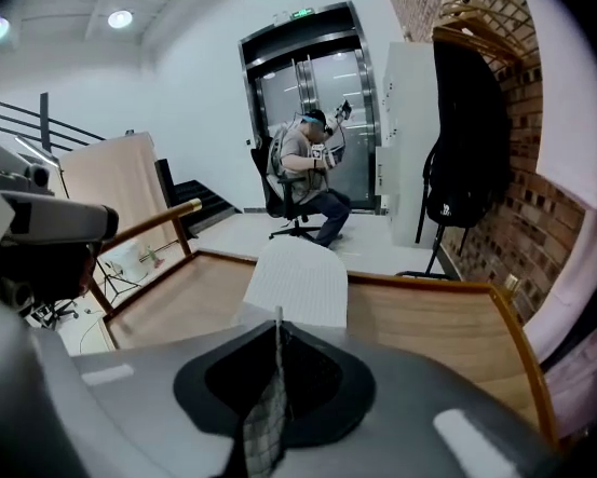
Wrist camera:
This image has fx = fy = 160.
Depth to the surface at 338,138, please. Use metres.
2.20
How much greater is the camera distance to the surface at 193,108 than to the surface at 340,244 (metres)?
0.65
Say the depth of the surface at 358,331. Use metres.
0.17
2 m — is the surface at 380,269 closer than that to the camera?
Yes
